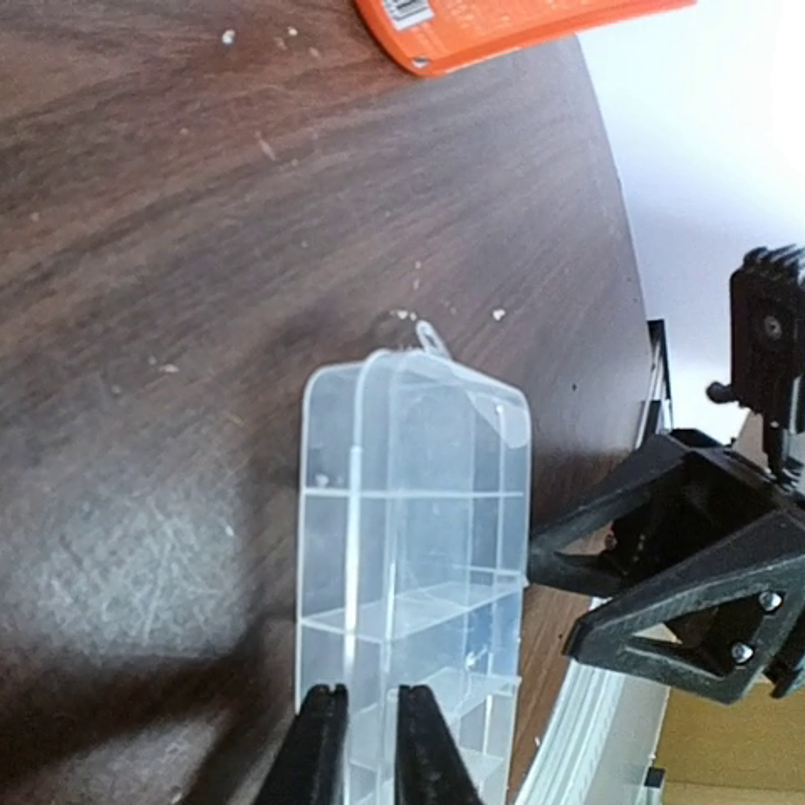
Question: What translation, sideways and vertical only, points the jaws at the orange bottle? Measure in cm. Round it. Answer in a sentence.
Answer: To aim the arm at the orange bottle, jog it 2 centimetres right and 13 centimetres up.

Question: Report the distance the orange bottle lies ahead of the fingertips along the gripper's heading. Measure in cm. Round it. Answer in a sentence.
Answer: Moving straight along its axis, the tool tip reaches the level of the orange bottle after 9 centimetres.

